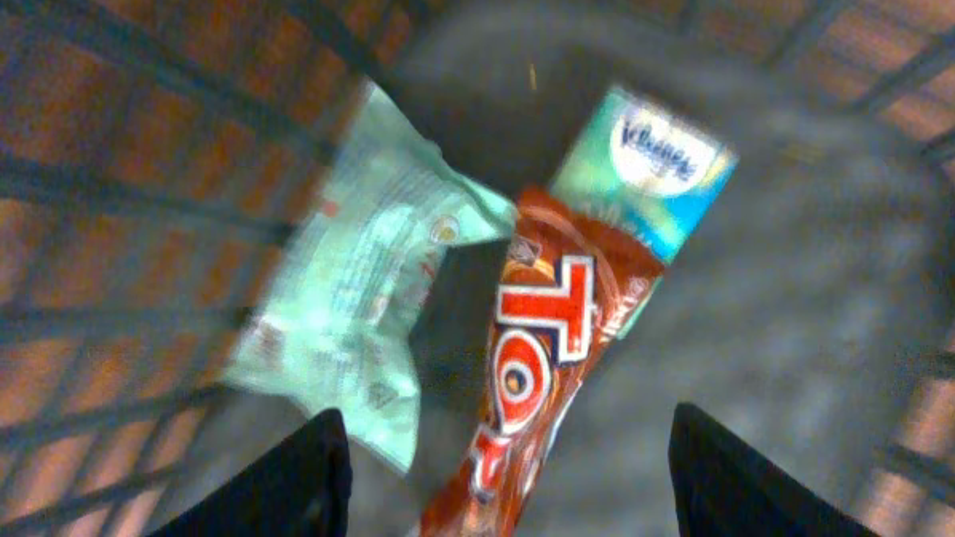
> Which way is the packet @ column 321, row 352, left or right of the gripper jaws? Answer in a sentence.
To center on the packet @ column 321, row 352, the arm must translate left.
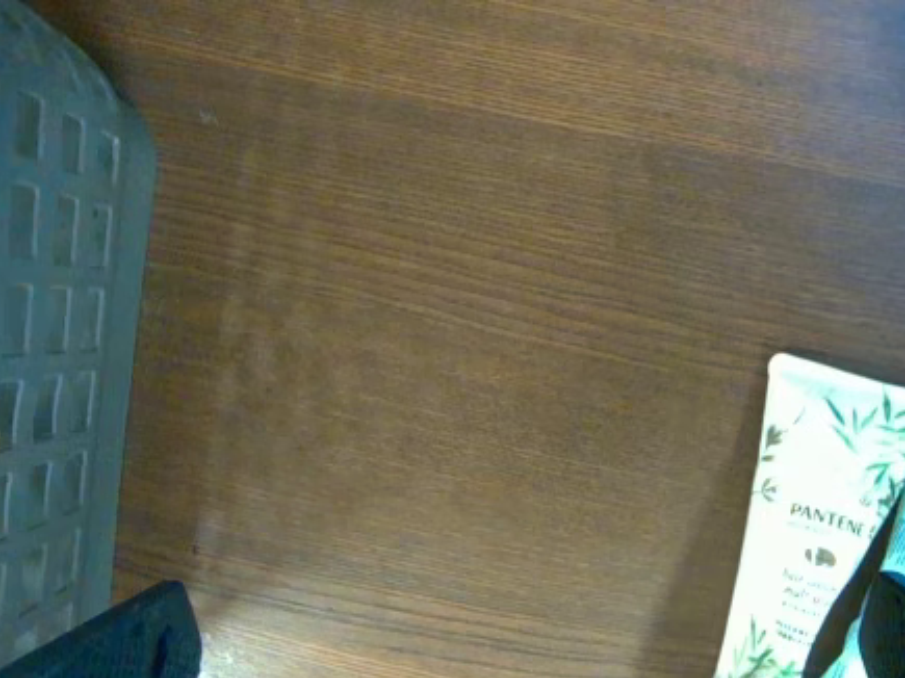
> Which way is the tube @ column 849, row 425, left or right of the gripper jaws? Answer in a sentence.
To center on the tube @ column 849, row 425, the arm must translate right.
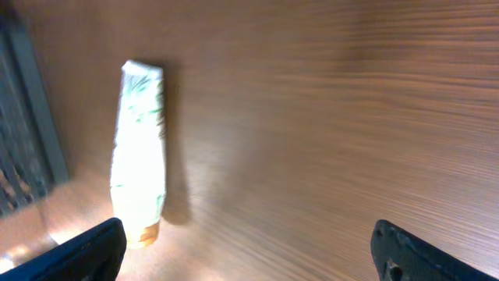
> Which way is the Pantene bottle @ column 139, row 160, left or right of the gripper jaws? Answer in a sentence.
To center on the Pantene bottle @ column 139, row 160, the arm must translate left.
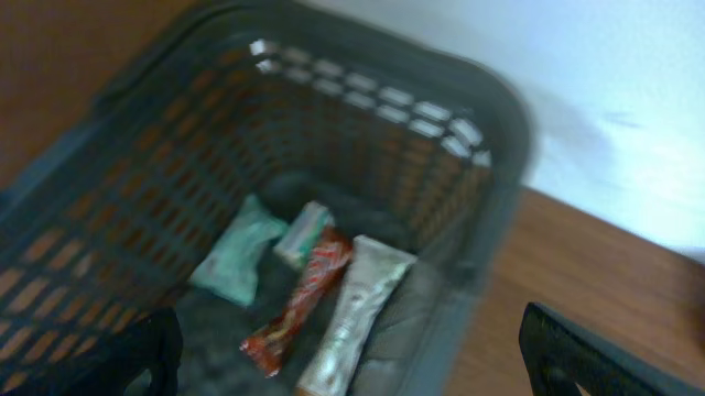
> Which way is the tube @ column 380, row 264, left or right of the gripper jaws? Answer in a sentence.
To center on the tube @ column 380, row 264, the arm must translate right.
